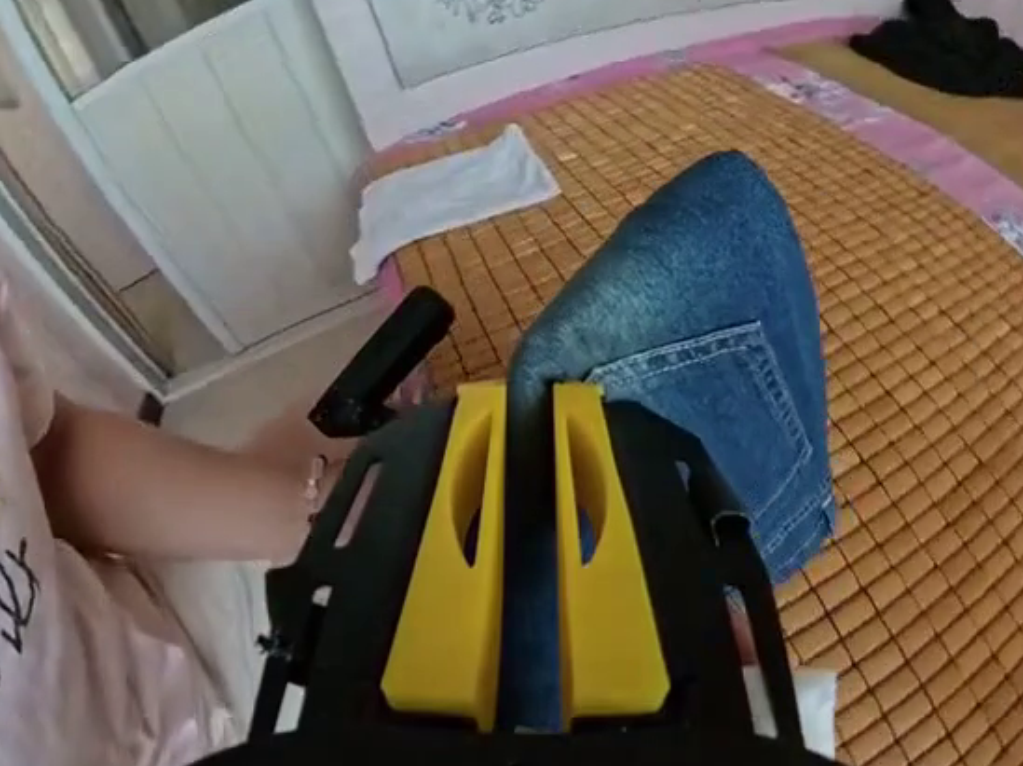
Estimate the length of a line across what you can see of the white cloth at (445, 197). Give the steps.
Actual size ≈ 33.6 cm
Edge pixels: (358, 236), (539, 156)
Size in the image = √((539 - 358)² + (236 - 156)²) = 198 px
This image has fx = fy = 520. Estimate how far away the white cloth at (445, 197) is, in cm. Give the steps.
Distance from the camera = focal length · actual size / size in the image = 520 · 33.6 / 198 = 88.2 cm
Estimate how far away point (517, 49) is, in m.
1.01
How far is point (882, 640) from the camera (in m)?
0.34
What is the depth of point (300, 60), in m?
0.98
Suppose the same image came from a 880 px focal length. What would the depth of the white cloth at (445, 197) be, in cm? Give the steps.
Distance from the camera = focal length · actual size / size in the image = 880 · 33.6 / 198 = 149.3 cm
